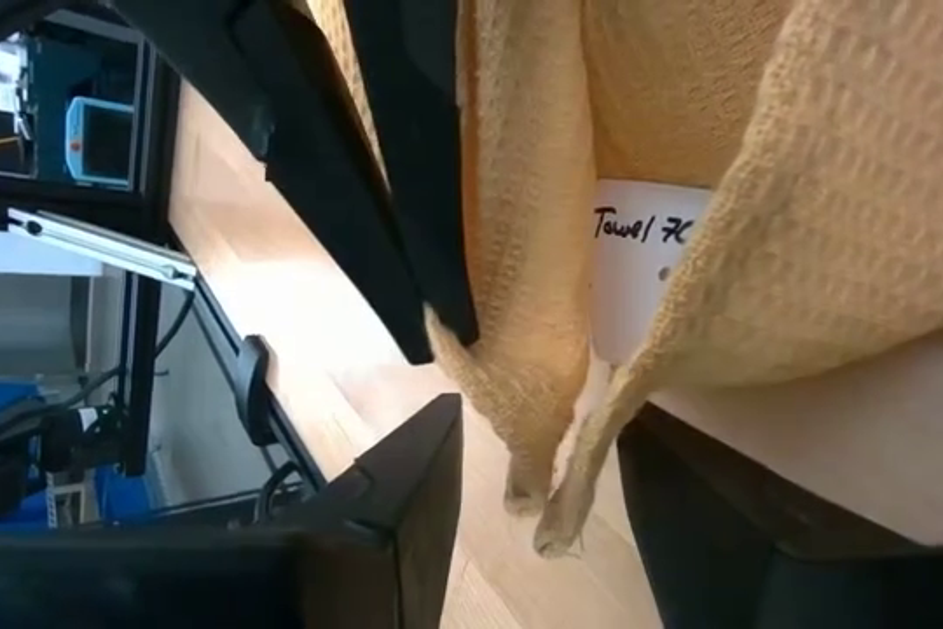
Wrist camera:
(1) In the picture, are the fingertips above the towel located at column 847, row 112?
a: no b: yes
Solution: a
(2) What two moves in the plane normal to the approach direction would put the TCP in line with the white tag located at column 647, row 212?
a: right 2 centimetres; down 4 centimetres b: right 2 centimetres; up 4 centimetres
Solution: b
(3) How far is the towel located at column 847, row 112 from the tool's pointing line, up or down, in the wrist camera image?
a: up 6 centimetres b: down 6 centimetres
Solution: a
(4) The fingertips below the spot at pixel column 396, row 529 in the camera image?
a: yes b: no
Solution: b
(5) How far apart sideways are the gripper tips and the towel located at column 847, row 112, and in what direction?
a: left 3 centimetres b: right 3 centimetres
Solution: b
